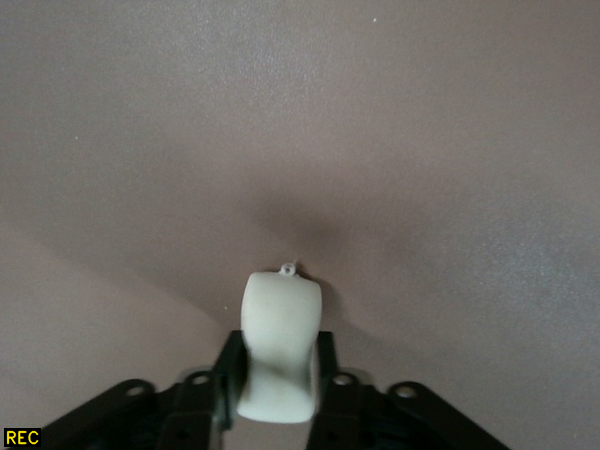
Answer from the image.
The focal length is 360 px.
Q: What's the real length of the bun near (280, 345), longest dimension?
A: Estimated 6.4 centimeters.
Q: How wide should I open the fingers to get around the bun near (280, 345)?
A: Around 3.0 centimeters, I'd say.
